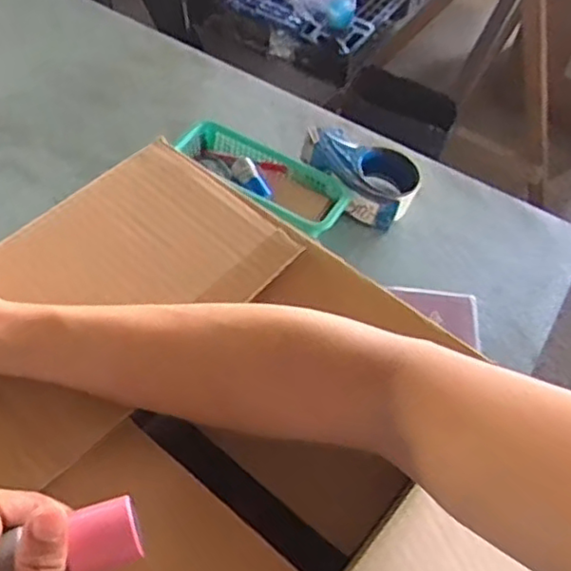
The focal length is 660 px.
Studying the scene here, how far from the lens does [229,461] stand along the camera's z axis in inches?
15.53

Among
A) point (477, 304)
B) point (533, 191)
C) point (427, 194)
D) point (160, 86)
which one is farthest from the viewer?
point (533, 191)

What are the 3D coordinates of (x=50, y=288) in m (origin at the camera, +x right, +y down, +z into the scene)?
(-0.144, 0.002, 0.393)

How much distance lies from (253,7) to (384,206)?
1.66 meters

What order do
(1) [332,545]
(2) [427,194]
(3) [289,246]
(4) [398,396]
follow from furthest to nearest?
1. (2) [427,194]
2. (3) [289,246]
3. (1) [332,545]
4. (4) [398,396]

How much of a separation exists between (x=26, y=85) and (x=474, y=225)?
0.68 meters

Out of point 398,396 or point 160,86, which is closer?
point 398,396

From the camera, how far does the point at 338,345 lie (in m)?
0.33

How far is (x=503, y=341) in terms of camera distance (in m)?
0.80

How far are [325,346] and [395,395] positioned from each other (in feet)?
0.13

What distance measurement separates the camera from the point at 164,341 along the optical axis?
335 millimetres

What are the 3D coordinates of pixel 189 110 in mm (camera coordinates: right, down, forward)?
(-148, -269, 998)

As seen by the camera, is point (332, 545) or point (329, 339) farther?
point (332, 545)

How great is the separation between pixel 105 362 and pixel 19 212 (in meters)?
0.55

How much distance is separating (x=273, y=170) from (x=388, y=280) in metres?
0.20

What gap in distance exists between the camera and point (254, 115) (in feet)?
3.28

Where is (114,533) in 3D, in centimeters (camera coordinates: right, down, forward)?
(-7.2, 10.4, 27.2)

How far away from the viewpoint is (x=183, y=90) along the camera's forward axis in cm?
101.6

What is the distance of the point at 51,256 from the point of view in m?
0.40

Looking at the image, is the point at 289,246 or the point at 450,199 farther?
the point at 450,199

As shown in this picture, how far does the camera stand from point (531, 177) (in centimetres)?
221.9

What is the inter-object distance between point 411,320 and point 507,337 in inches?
17.01

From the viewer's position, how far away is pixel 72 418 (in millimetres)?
352
